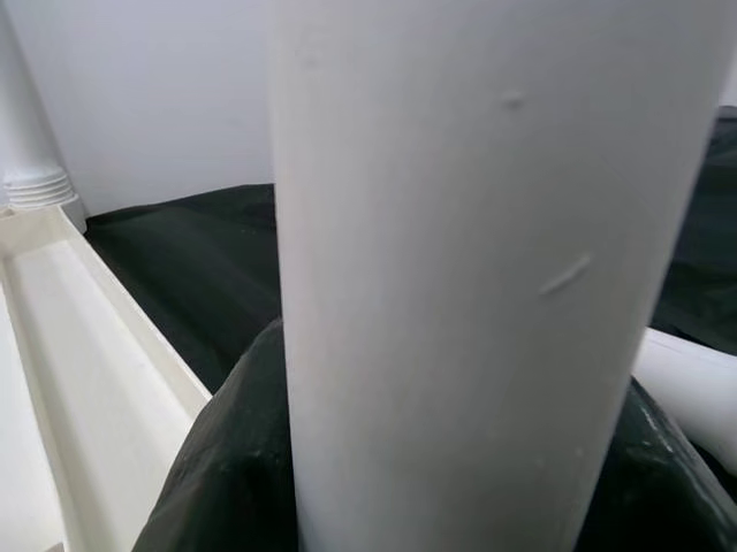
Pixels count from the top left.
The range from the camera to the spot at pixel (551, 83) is 4 cm.
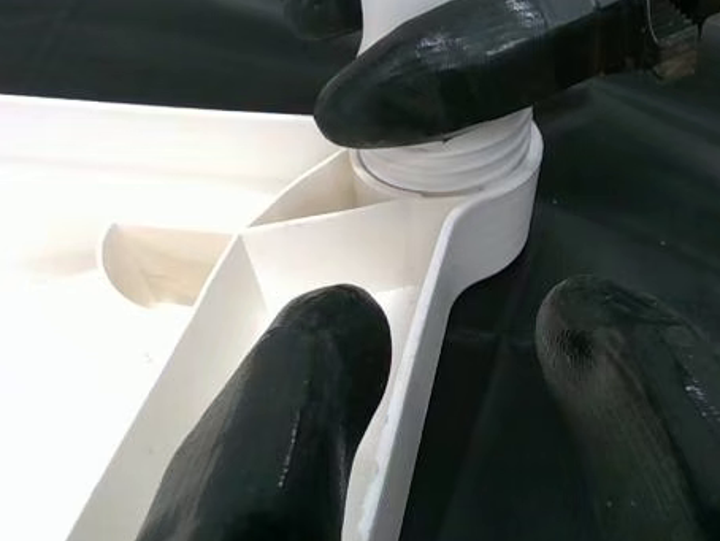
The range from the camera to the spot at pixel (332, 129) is 17 cm.
